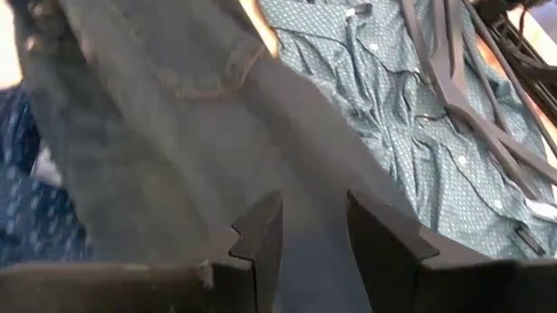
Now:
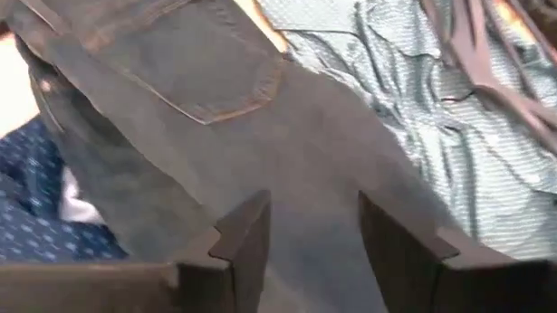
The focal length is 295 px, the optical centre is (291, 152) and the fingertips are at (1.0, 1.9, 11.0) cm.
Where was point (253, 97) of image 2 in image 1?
[226, 76]
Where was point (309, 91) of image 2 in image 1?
[284, 83]
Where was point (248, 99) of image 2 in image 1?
[221, 77]
